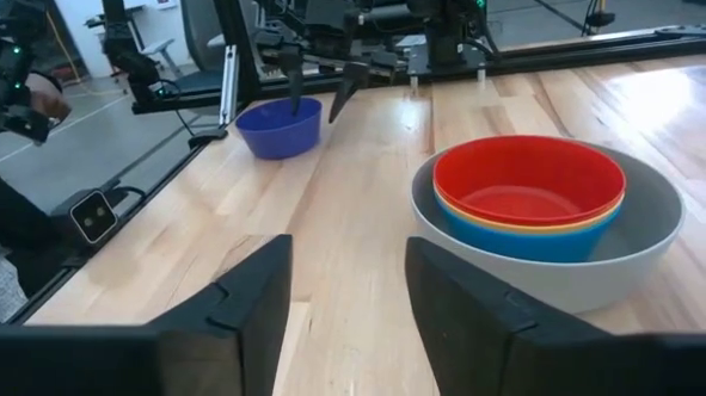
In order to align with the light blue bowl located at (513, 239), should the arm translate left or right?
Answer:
right
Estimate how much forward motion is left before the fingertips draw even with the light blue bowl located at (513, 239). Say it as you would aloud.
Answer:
eleven centimetres
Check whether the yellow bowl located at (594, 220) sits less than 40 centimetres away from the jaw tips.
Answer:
yes
